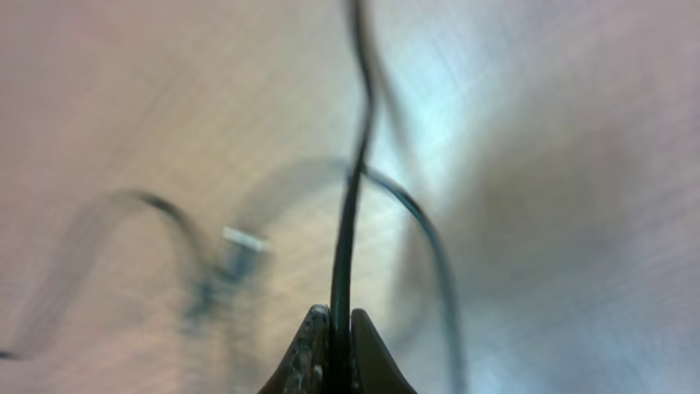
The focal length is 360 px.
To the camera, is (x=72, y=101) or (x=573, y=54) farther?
(x=72, y=101)

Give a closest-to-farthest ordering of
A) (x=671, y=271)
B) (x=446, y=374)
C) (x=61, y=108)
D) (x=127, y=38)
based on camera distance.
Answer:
(x=671, y=271)
(x=446, y=374)
(x=127, y=38)
(x=61, y=108)

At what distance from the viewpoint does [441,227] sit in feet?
0.527

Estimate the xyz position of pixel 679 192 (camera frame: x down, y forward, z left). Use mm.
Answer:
(-1, 132, -125)

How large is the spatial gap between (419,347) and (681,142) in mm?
135

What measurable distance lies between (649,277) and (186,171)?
0.735ft

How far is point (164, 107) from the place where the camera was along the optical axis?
0.657 ft

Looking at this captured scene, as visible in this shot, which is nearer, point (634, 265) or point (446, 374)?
point (634, 265)

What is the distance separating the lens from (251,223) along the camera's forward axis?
0.629 ft

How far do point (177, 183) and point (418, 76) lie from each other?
145mm

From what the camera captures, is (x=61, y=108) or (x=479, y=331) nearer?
(x=479, y=331)

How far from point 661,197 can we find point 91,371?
0.344 metres

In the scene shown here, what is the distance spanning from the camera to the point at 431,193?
0.160 metres

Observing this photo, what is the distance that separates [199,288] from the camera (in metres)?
0.208

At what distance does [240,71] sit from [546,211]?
0.523 feet

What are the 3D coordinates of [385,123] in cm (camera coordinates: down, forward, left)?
(-3.3, 16.3, -1.8)

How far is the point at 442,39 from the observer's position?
0.495 ft

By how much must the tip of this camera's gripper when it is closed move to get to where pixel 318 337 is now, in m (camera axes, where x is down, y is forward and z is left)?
(-0.005, -0.022, 0.006)

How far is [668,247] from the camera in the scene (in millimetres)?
135

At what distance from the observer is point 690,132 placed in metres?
0.129

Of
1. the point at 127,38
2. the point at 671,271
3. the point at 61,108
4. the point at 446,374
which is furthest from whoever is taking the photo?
the point at 61,108

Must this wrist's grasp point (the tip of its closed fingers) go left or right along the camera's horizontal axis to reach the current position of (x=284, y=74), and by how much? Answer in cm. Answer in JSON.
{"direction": "left", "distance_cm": 3.0}

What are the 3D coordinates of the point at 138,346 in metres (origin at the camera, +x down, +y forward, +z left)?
(0.099, 0.230, 0.137)

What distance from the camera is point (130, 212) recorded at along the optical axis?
0.218 metres

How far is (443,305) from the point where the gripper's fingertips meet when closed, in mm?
85

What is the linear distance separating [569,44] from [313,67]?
108 millimetres

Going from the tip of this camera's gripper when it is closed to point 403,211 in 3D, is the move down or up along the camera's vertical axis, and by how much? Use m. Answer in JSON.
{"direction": "up", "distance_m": 0.027}
